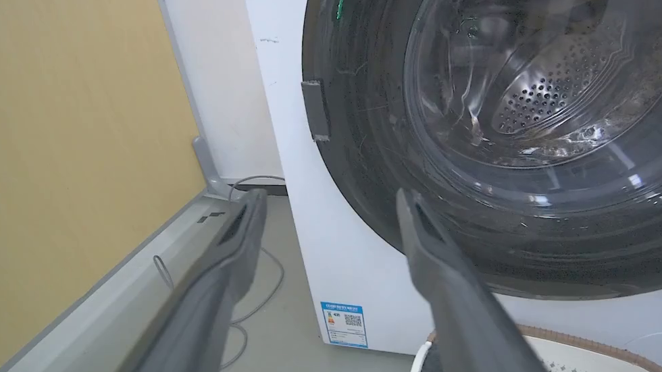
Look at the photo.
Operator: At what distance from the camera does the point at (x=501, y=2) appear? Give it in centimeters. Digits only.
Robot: 30.3
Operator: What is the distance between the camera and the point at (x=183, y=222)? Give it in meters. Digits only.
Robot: 1.057
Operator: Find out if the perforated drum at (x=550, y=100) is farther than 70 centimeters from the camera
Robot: No
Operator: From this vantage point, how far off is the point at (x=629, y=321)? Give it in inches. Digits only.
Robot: 16.3
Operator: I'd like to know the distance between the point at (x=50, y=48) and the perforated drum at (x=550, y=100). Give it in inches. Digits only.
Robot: 34.2
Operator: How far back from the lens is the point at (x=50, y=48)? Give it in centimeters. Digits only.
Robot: 63.8
